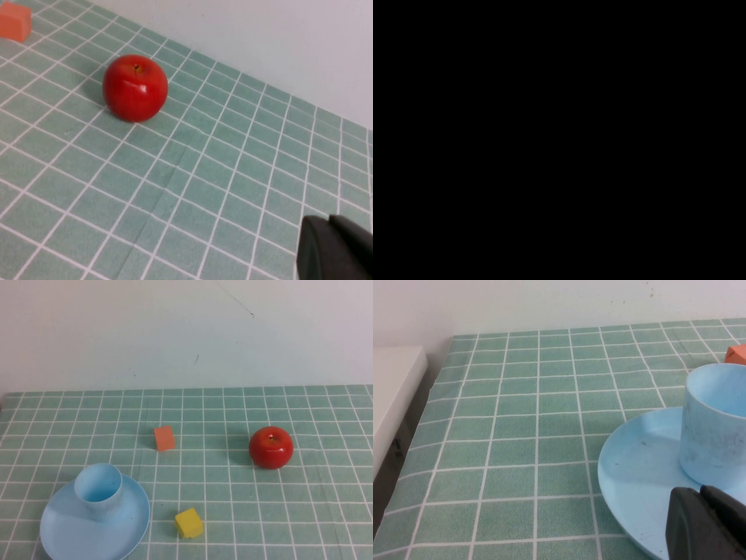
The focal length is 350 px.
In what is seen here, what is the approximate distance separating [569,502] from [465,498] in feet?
0.32

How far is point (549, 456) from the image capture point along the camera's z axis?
1.236 feet

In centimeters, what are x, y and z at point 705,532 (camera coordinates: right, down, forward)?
(3.4, 2.6, 8.4)

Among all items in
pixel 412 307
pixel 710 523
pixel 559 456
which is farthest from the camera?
pixel 412 307

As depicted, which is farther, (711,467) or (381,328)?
(381,328)

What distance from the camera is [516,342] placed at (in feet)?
1.92

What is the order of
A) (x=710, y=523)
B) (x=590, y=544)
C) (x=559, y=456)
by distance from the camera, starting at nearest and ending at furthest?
(x=710, y=523), (x=590, y=544), (x=559, y=456)

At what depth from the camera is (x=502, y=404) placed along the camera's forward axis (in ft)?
1.48

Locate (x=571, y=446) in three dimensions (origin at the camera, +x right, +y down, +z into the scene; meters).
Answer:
(0.012, 0.025, 0.387)

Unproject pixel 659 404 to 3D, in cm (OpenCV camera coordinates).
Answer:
(12.3, -2.4, 44.5)

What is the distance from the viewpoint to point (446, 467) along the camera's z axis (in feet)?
1.20

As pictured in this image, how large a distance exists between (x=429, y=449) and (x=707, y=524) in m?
0.35

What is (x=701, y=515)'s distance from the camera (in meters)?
0.09

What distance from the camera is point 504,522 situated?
0.31 m

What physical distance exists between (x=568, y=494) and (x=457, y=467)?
0.12 metres

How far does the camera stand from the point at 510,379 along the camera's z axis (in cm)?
49.6

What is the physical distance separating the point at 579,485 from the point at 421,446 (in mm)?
181

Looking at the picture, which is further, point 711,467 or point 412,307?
point 412,307

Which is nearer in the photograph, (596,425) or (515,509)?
(515,509)

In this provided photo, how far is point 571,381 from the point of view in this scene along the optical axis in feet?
1.60

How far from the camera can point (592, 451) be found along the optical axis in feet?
1.25

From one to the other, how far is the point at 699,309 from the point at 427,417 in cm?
48.6

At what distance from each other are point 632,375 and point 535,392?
14.0cm
